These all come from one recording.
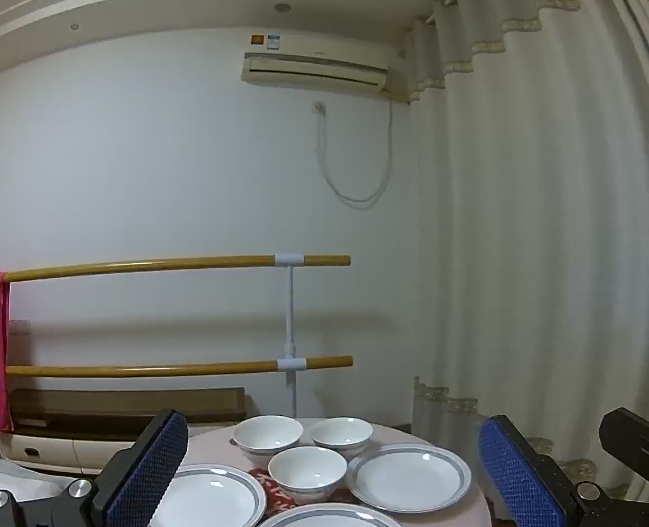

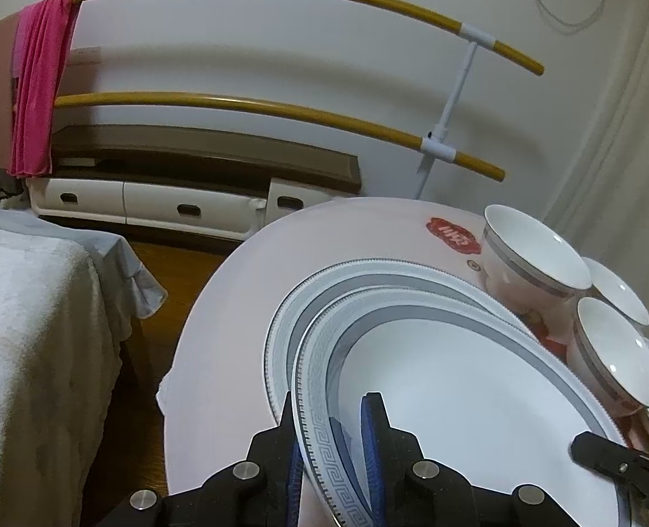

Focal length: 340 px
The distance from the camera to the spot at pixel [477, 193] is 1.42 m.
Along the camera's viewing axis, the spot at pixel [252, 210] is 1.14 m out.
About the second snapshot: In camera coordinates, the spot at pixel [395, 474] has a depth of 0.07 m.
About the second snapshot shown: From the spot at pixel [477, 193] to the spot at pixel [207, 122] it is 1.19 m.
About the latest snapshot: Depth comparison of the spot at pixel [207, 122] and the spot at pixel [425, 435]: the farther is the spot at pixel [207, 122].
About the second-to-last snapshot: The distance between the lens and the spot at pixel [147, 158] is 1.55 m.
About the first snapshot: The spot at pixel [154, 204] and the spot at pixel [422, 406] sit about 1.66 m from each other.
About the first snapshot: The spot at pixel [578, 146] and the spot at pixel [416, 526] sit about 0.98 m from each other.
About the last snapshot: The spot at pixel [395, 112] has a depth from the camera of 1.24 m.
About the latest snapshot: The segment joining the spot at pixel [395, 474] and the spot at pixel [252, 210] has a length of 1.13 m.
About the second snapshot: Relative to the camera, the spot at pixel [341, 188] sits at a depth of 1.18 m.
